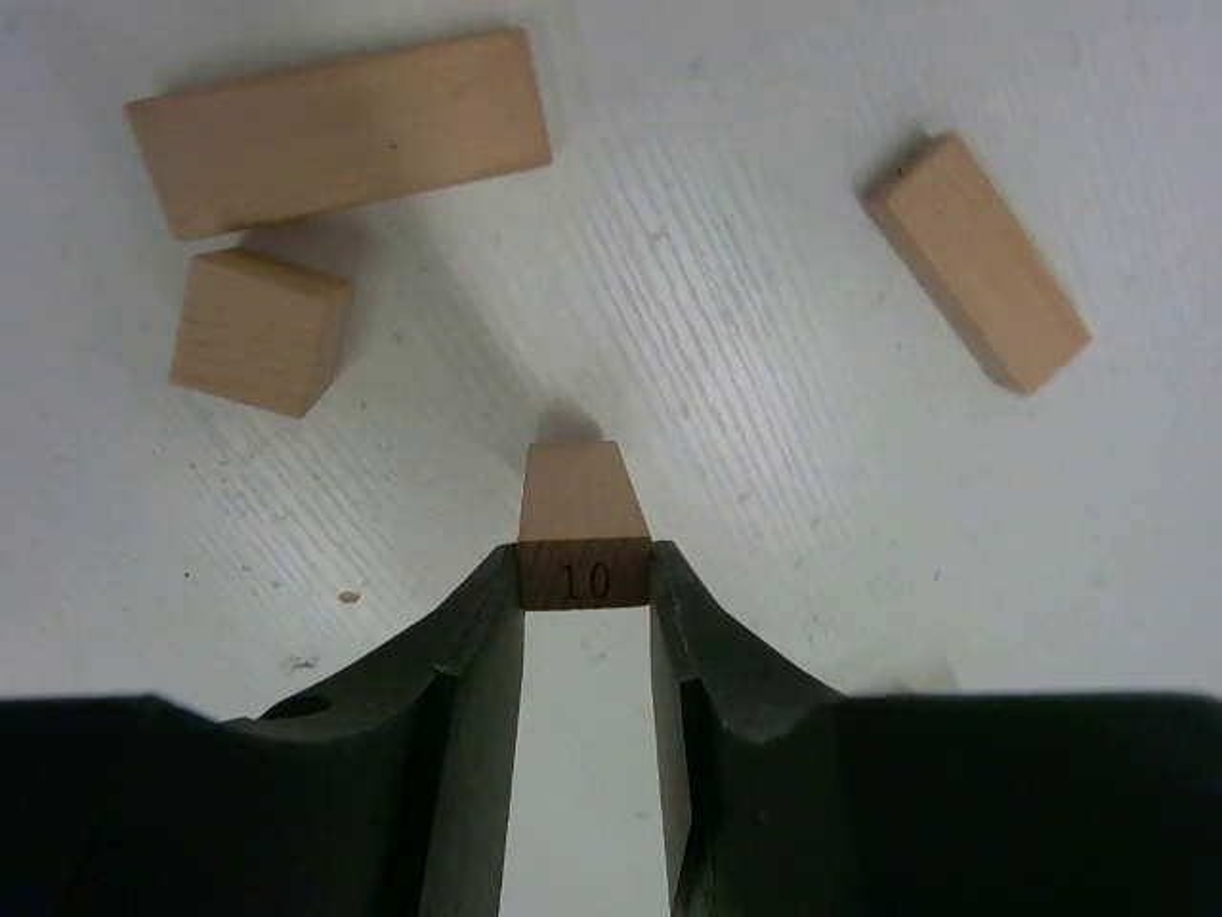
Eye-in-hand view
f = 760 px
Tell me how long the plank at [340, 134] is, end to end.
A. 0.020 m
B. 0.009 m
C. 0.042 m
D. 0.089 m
D.
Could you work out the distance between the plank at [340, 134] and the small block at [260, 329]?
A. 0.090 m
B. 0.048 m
B.
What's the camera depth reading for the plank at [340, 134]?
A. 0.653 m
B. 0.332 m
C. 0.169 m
C.
